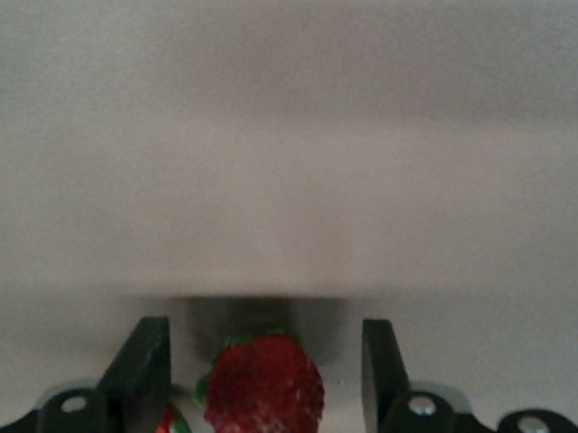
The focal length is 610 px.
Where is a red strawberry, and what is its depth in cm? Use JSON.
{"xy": [265, 386], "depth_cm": 15.0}
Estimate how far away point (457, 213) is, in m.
0.158
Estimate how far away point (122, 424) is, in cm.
12.0
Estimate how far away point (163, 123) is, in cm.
15.1
